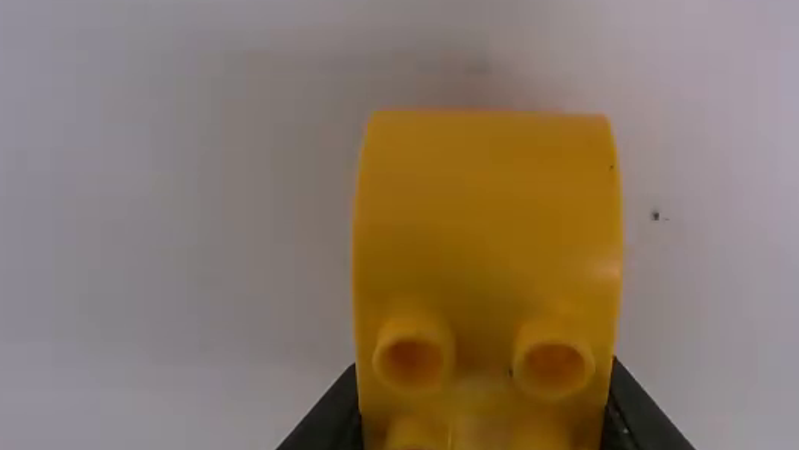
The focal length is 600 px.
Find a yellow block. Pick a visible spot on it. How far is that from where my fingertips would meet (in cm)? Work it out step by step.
Where the fingertips would meet: pixel (481, 393), depth ≈ 9.5 cm
Yellow block: pixel (489, 239), depth ≈ 6.3 cm
Ahead = object depth - fingertip depth = 6.3 - 9.5 = -3.2 cm
Right of the fingertips ≈ 0.1 cm
Down from the fingertips ≈ -2.8 cm
Distance = √(ahead² + right² + down²) = √((-3.2)² + 0.1² + (-2.8)²) = 4.3 cm
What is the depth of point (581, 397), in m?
0.070
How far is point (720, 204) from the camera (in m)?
0.101
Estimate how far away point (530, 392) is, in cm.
6.6
